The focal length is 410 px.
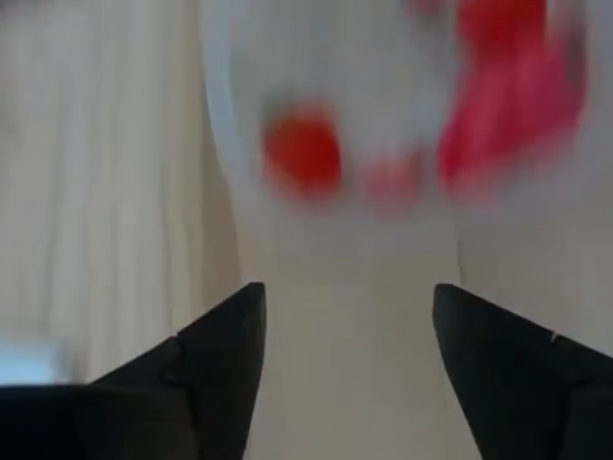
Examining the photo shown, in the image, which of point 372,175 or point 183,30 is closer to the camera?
point 372,175

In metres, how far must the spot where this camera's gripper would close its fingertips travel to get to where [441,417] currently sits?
0.102

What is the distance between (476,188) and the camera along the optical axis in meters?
0.192

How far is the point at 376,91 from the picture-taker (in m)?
0.220

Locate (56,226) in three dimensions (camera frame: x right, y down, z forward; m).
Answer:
(-0.170, -0.002, 0.282)

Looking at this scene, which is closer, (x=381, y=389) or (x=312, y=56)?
(x=381, y=389)

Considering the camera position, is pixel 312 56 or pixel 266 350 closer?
pixel 266 350

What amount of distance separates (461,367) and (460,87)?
0.159m

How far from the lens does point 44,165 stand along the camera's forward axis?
29.9cm

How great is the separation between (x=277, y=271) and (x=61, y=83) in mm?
231

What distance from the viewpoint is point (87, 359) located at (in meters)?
0.250

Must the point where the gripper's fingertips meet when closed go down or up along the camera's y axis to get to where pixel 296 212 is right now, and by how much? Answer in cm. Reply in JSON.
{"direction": "up", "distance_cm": 2.9}

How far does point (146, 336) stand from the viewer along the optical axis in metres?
0.240

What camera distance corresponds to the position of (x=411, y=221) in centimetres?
19.9

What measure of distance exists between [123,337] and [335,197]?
0.493 ft

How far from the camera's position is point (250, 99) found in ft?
0.812

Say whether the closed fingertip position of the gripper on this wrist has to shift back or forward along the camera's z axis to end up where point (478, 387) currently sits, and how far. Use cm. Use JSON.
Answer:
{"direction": "back", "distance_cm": 2.6}

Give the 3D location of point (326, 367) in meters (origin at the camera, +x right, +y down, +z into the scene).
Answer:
(0.010, 0.066, 0.198)

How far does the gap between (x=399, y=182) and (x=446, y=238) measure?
0.119ft

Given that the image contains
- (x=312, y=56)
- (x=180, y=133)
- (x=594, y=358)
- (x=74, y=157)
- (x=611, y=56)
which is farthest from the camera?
(x=74, y=157)

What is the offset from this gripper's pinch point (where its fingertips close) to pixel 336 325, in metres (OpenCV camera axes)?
(0.003, 0.026, 0.092)

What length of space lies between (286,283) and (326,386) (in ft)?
0.179

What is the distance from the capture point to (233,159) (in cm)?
24.4

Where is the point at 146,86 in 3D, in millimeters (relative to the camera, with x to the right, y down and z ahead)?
(-108, -97, 280)

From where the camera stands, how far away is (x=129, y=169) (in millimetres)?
270

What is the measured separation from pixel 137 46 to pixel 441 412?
294mm

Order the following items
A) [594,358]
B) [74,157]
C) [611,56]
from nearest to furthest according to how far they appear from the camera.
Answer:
1. [594,358]
2. [611,56]
3. [74,157]
